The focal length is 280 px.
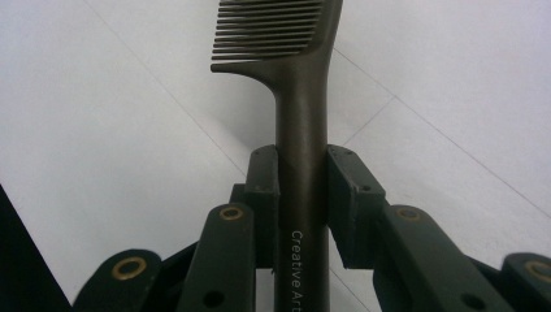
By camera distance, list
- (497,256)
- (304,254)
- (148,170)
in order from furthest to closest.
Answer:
(148,170) → (497,256) → (304,254)

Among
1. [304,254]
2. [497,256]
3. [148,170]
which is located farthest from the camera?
[148,170]

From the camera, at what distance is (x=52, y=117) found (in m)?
0.177

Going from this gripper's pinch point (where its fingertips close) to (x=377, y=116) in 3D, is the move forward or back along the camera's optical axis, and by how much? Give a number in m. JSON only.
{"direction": "forward", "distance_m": 0.045}

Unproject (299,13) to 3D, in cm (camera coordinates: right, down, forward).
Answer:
(0.8, -4.6, 9.1)

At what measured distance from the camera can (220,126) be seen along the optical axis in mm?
165

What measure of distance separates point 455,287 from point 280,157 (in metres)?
0.058

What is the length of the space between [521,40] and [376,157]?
11.3 cm

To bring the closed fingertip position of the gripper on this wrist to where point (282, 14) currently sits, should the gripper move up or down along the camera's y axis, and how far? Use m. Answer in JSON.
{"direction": "up", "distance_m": 0.055}

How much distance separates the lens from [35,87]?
0.185 meters

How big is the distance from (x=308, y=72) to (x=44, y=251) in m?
0.169

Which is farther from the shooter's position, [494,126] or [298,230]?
[494,126]

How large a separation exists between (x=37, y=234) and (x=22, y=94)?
0.096 meters

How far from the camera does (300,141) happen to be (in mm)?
90

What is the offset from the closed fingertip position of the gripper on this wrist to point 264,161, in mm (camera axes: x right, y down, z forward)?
(-12, -7, -23)

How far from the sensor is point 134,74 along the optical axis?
182 mm

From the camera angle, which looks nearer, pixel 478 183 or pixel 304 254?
pixel 304 254

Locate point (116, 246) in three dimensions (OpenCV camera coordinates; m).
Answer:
(-0.084, 0.048, 0.149)

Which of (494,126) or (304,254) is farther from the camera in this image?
(494,126)

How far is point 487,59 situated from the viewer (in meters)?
0.162

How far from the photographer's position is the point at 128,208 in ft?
0.509

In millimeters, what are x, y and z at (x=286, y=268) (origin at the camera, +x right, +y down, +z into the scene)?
(4, 33, 83)

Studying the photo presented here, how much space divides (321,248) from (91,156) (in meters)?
0.150

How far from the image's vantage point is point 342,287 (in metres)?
0.134

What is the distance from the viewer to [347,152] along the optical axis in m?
0.095

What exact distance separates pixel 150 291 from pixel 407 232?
0.181 ft

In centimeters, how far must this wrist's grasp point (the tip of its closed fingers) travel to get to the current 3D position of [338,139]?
5.4
